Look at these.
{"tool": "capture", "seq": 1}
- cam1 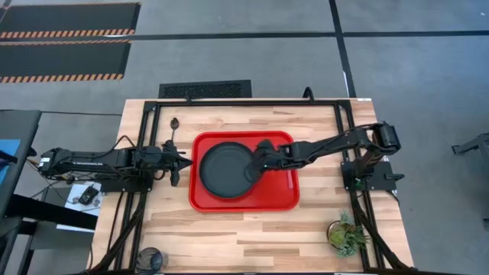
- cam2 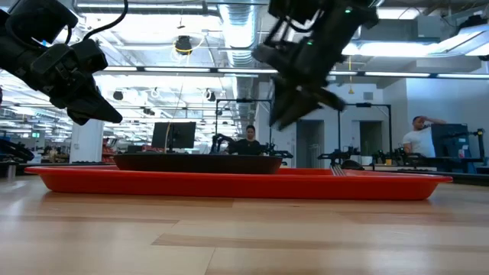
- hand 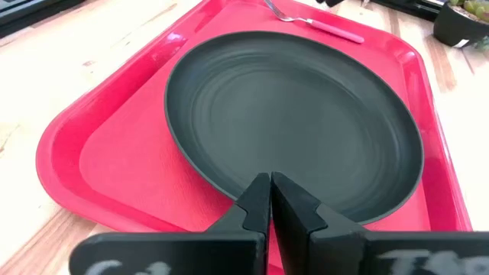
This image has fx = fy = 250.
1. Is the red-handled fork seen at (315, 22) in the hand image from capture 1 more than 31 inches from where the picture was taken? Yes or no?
No
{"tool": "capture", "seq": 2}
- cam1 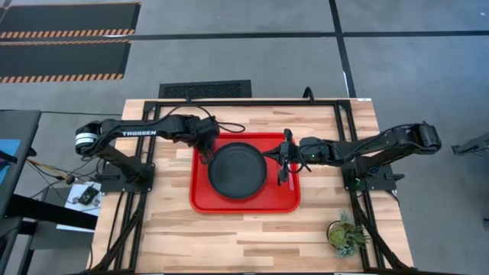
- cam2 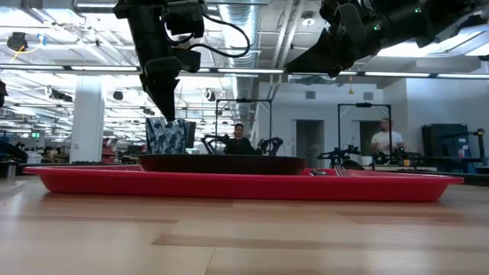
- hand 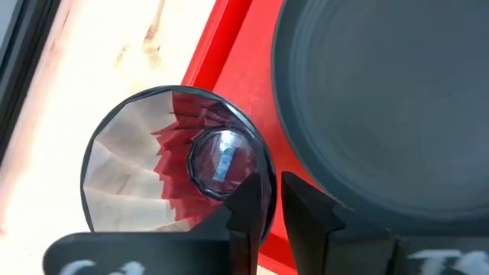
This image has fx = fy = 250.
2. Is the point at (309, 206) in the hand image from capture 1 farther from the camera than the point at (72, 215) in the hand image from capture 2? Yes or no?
No
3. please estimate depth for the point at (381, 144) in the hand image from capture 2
About 7.6 inches
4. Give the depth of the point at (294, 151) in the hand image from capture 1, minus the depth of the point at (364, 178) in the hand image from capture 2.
2.2 inches
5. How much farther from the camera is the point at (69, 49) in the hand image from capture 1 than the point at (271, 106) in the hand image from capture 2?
2.8 inches
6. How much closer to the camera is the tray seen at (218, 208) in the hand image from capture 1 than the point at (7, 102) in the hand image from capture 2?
1.3 inches
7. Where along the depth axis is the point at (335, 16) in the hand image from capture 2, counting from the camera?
About 7.6 inches
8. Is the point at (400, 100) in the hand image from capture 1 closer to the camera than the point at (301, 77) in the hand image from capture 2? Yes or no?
No
